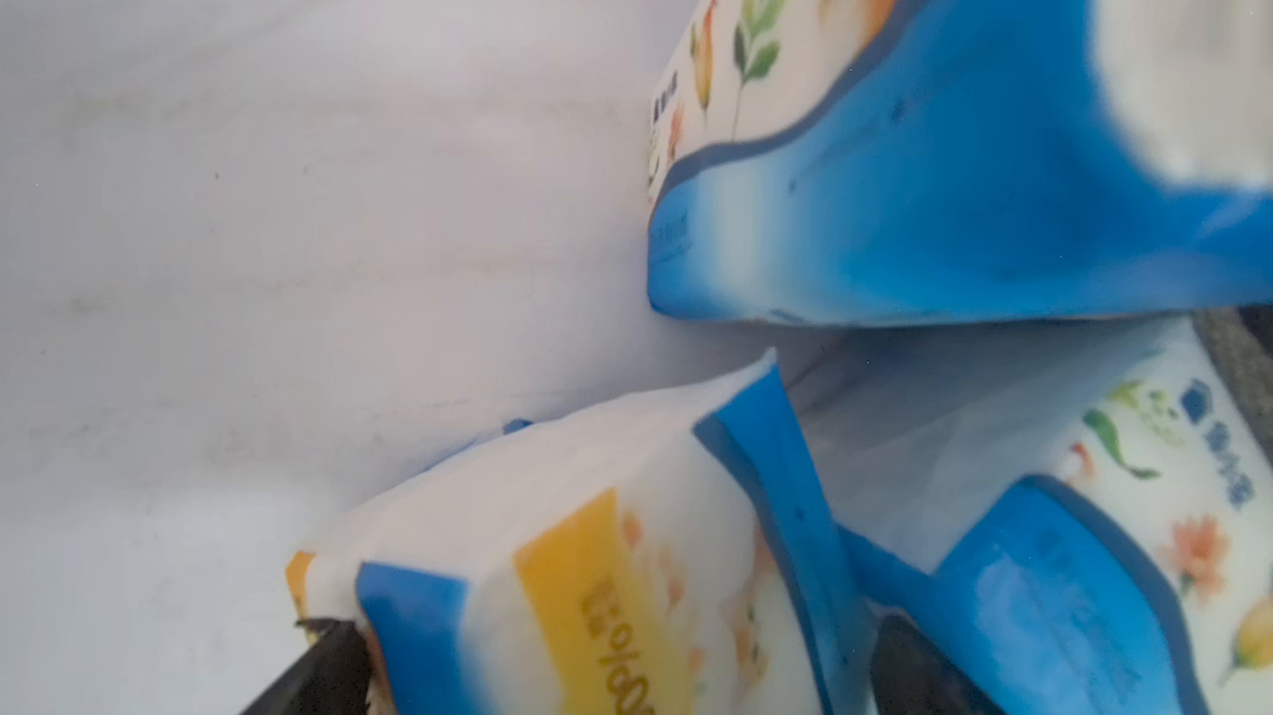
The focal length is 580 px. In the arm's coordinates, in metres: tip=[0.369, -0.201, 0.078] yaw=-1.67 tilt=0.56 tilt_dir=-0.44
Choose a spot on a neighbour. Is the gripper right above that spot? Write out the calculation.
Neighbour: at (1100, 674)
Going straight down, the gripper lands at: (625, 654)
Offset right in the picture ≈ 0.064 m
Offset up in the picture ≈ 0.002 m
Picture right, in the arm's axes = (cos(yaw), sin(yaw)) = (cos(-1.67), sin(-1.67)) = (-0.099, -0.995)
Picture up, in the arm's axes = (-sin(yaw), cos(yaw)) = (0.995, -0.099)
Move = offset right * picture right + offset up * picture up = 0.064 * (-0.099, -0.995) + 0.002 * (0.995, -0.099) = (-0.004, -0.064) m
Target = tip + move = (0.369, -0.201) + (-0.004, -0.064) = (0.365, -0.265) m
Length of the move = sqrt((-0.004)^2 + (-0.064)^2) = 0.064 m
Lined up (within 0.02 m)? 0.064 >= 0.02, so no
